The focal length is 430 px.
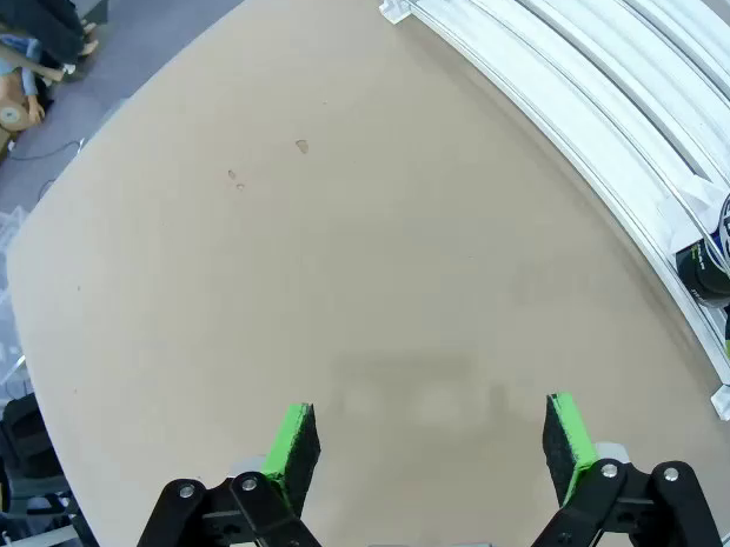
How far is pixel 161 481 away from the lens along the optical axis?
0.28 m

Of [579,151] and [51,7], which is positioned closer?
[579,151]

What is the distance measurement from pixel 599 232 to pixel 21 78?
8.771 feet

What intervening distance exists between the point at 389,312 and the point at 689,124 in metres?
0.24

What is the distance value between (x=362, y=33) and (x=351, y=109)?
72 millimetres

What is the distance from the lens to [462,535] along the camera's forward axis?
22.2 cm

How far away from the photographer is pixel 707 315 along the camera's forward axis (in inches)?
7.63

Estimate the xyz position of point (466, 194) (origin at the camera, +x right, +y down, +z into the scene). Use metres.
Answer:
(0.062, -0.049, 0.254)

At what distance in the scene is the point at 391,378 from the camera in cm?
24.9

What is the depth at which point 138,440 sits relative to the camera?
289mm

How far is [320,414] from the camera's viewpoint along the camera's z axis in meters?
0.26

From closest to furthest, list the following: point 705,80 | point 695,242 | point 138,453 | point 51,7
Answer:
point 695,242 → point 705,80 → point 138,453 → point 51,7

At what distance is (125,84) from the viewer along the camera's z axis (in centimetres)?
159.6

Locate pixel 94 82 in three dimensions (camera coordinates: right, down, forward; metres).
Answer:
(-1.343, -0.955, 1.675)

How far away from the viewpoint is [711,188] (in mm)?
164

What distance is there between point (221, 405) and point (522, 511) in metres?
0.21

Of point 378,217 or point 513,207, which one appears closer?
point 513,207

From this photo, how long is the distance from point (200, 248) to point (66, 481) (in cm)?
153.0

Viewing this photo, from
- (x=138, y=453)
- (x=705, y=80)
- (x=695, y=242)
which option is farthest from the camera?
(x=138, y=453)

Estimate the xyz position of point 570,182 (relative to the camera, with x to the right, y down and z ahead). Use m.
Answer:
(0.127, -0.056, 0.239)

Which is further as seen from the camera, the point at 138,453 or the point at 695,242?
the point at 138,453

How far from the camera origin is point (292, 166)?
0.29 metres

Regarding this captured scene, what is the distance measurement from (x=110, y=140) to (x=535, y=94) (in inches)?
14.64
